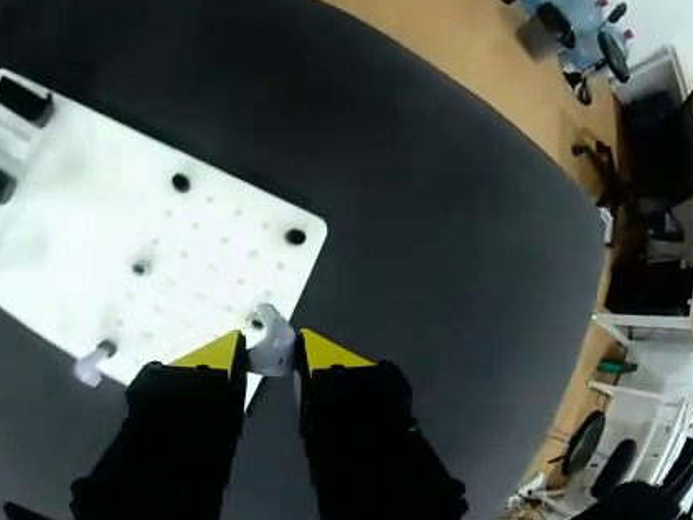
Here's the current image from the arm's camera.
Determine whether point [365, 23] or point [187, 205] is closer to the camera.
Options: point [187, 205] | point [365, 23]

point [187, 205]

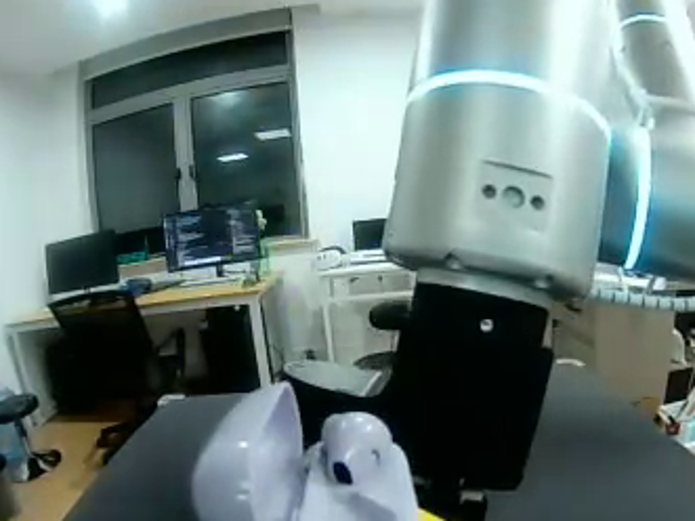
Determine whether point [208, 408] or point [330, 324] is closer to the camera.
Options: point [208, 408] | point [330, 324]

point [208, 408]

